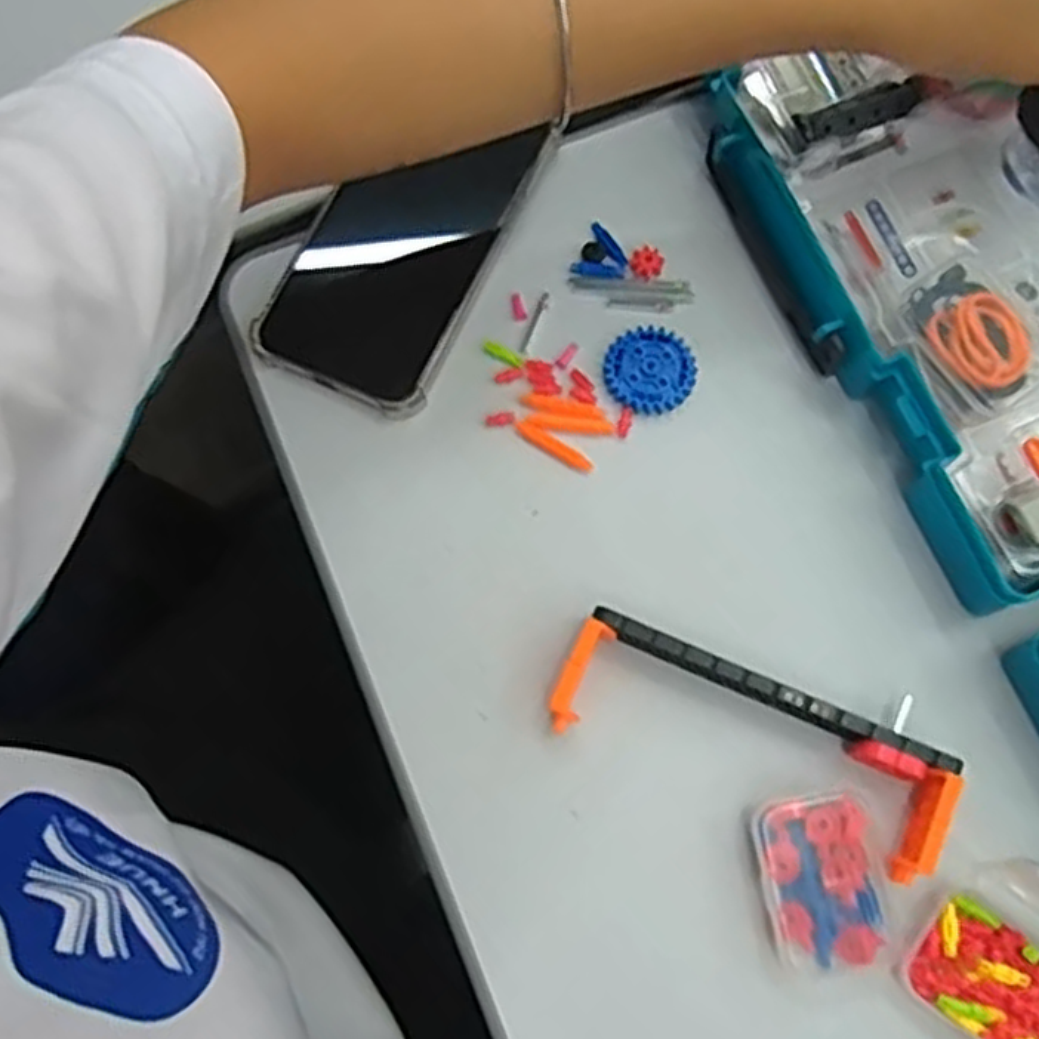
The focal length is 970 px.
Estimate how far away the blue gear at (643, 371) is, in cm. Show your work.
Opposite edges: (601, 371), (698, 371)
Actual size ≈ 4.2 cm
Apparent size = 698 − 601 = 97 px
Distance = focal length × actual size ÷ apparent size = 970 × 4.2 ÷ 97 = 42.0 cm
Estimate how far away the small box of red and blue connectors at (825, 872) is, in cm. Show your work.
Opposite edges: (804, 797), (835, 971)
Actual size ≈ 6.6 cm
Apparent size = √((835 − 804)² + (971 − 797)²) = 177 px
Distance = focal length × actual size ÷ apparent size = 970 × 6.6 ÷ 177 = 36.2 cm
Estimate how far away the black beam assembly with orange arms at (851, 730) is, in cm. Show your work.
Opposite edges: (561, 662), (949, 832)
Actual size ≈ 16.4 cm
Apparent size = √((949 − 561)² + (832 − 662)²) = 424 px
Distance = focal length × actual size ÷ apparent size = 970 × 16.4 ÷ 424 = 37.5 cm
